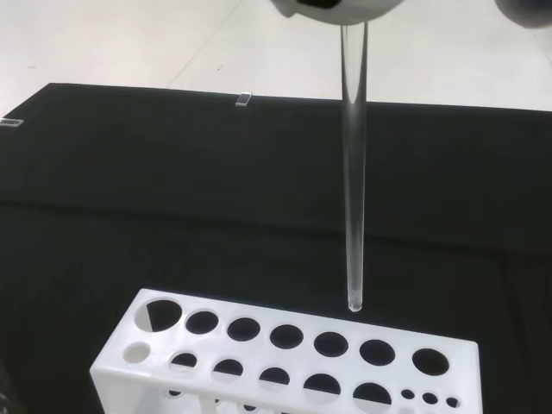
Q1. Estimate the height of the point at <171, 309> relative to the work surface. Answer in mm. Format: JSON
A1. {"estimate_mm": 82}

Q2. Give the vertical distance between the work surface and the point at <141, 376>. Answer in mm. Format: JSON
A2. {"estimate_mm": 89}

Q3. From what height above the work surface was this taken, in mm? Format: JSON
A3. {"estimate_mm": 351}

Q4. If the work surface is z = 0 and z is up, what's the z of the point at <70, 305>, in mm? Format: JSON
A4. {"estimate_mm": 0}

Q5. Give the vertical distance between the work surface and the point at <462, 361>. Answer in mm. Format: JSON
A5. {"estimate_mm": 92}

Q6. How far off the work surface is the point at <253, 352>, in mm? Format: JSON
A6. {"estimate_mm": 90}

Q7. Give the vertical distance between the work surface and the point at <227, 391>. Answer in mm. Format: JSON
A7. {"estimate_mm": 91}

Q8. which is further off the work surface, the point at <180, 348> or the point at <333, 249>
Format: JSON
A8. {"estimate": "point at <180, 348>"}

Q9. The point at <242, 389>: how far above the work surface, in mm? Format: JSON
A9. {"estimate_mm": 91}

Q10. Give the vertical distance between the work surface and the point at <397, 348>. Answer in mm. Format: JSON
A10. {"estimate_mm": 91}

